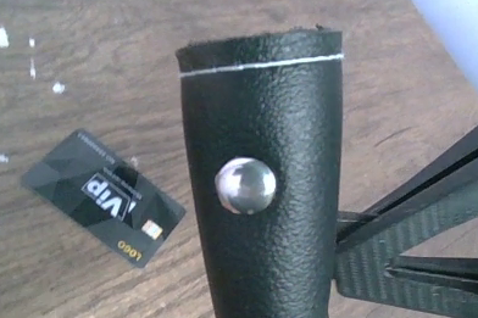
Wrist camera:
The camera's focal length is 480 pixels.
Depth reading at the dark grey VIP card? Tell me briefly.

The camera is 0.286m from the dark grey VIP card.

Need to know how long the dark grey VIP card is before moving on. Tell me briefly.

Around 0.085m, longest side.

